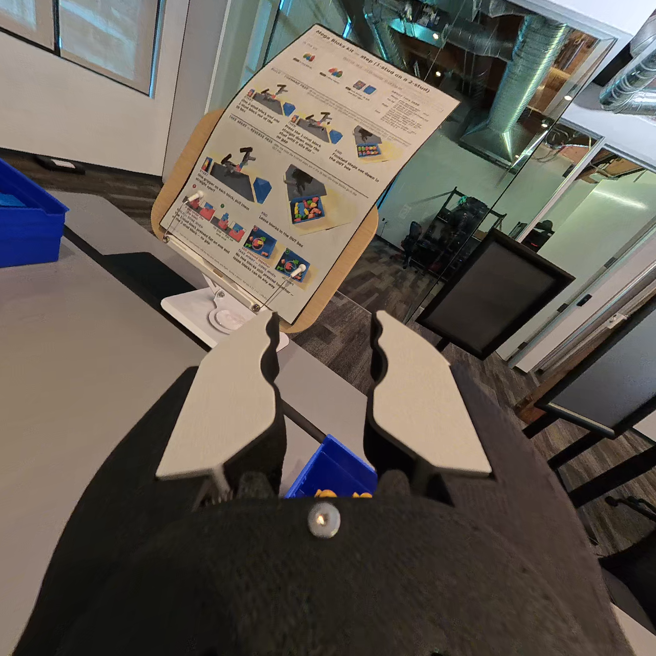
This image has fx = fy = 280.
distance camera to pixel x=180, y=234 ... 0.44 m
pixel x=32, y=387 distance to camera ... 0.32 m
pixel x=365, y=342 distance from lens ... 2.36 m
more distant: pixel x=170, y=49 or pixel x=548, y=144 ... pixel x=548, y=144
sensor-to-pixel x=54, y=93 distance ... 2.10 m
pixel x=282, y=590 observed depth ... 0.04 m
